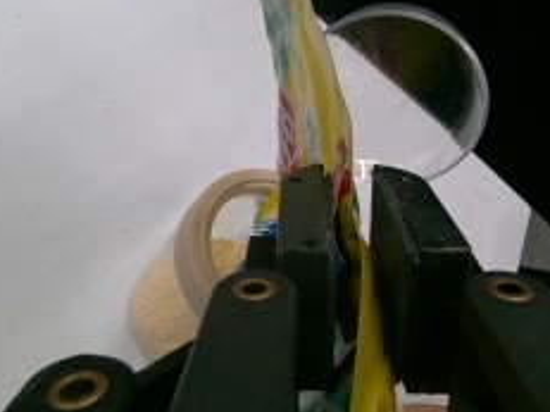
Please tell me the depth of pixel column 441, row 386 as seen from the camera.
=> about 0.085 m
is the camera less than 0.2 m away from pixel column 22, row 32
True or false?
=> false
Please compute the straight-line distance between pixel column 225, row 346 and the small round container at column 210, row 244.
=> about 0.143 m
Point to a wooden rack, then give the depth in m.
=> not in view
